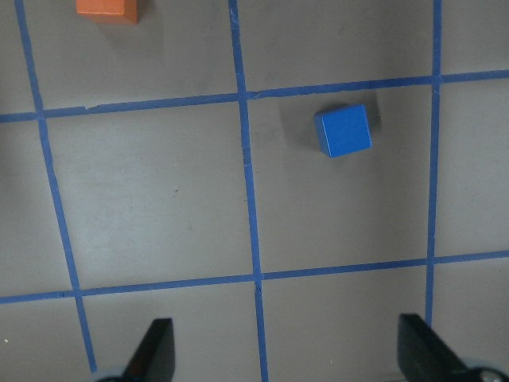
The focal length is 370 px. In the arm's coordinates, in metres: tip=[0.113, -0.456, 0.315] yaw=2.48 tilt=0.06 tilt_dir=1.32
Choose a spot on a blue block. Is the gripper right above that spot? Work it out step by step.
Blue block: pixel (342, 127)
Where the gripper would land: (259, 194)
Gap right in the picture ≈ 0.092 m
Gap up in the picture ≈ 0.082 m
Picture right, in the arm's axes = (cos(yaw), sin(yaw)) = (cos(2.48), sin(2.48)) = (-0.789, 0.614)
Picture up, in the arm's axes = (-sin(yaw), cos(yaw)) = (-0.614, -0.789)
Move = gap right × picture right + gap up × picture up = 0.092 × (-0.789, 0.614) + 0.082 × (-0.614, -0.789) = (-0.123, -0.008) m
Goal = tip + move = (0.113, -0.456) + (-0.123, -0.008) = (-0.010, -0.464) m
Distance to move = √((-0.123)² + (-0.008)²) = 0.123 m
Lined up (within 0.02 m)? 0.123 ≥ 0.02, so no
